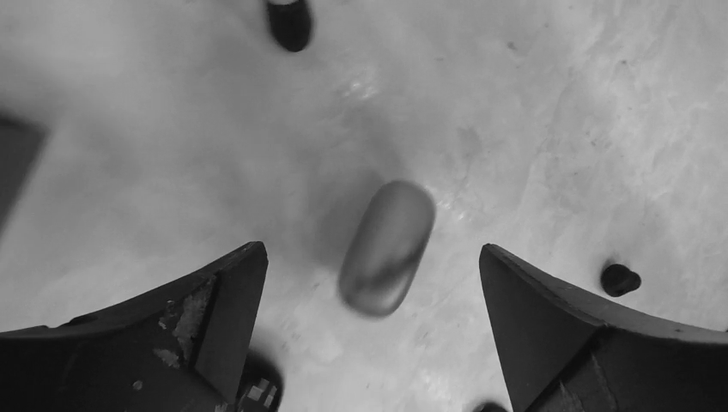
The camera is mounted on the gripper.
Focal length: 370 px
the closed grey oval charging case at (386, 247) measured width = 31 millimeters.
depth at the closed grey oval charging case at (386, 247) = 156 millimeters.
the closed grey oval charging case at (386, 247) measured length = 62 millimeters.
